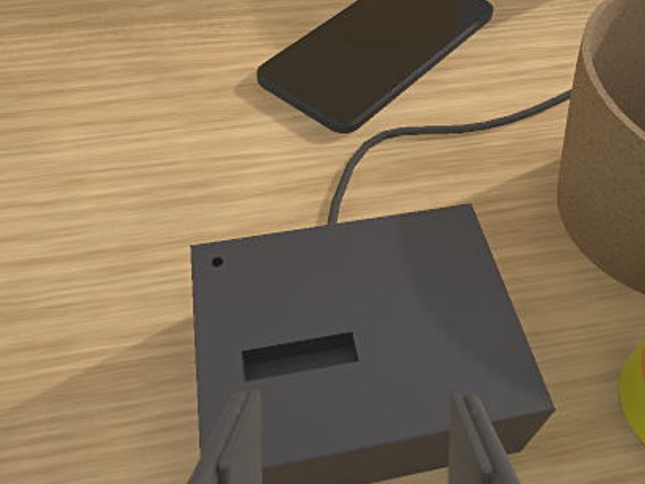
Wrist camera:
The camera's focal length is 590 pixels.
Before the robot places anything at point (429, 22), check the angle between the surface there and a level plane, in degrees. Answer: 0°.
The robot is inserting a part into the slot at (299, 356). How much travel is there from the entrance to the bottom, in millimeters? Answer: 11mm.
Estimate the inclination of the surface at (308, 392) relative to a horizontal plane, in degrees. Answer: 0°.
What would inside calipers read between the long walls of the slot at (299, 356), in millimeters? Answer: 11mm.
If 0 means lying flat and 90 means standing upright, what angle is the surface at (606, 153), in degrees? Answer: 81°.
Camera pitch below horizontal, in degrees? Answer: 55°.
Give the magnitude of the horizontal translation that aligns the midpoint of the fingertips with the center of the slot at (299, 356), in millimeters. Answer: 46mm.
